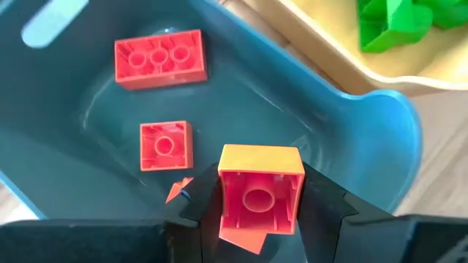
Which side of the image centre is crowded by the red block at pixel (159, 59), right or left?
left
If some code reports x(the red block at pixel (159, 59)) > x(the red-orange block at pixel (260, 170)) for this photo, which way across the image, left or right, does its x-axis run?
left
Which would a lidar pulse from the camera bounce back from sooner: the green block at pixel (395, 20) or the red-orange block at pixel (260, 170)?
the red-orange block
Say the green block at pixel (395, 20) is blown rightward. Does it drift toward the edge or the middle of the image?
the edge
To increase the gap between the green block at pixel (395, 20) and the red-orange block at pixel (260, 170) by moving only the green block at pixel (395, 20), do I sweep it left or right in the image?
right
